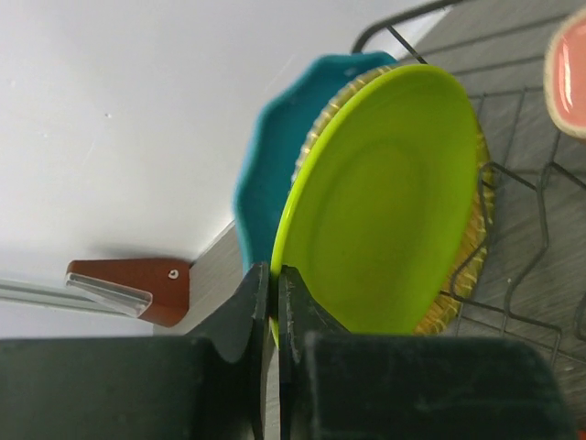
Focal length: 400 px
Looking at this photo, is point (254,25) or point (407,295) farther from where the picture was taken? point (254,25)
For this photo, is point (443,146) or point (515,261) closer to the camera? point (443,146)
Okay, point (461,30) versus point (561,350): which one's closer to the camera? point (561,350)
What's the distance between point (515,261) and point (461,30), in inches? 8.9
depth of point (417,324)
(in inches) 8.7
What's the as-the-crow-flies distance from point (417,324) to point (443,146), in inches? 3.8
